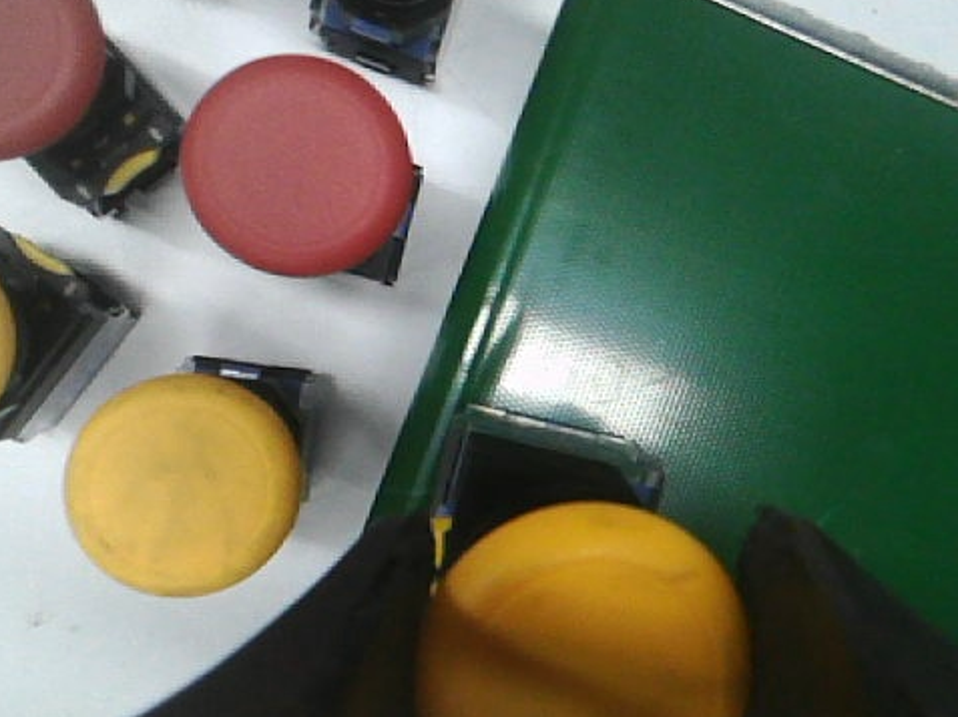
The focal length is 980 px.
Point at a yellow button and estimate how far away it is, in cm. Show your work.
Location: (183, 472)
Edge pixels: (134, 387), (232, 582)
Apparent size = sqrt((232 - 134)^2 + (582 - 387)^2) = 218 px
True size ≈ 3.7 cm
Depth = focal length * true size / apparent size = 980 * 3.7 / 218 = 16.6 cm
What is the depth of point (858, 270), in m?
0.192
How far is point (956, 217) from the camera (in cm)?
19.5
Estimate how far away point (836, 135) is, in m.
0.190
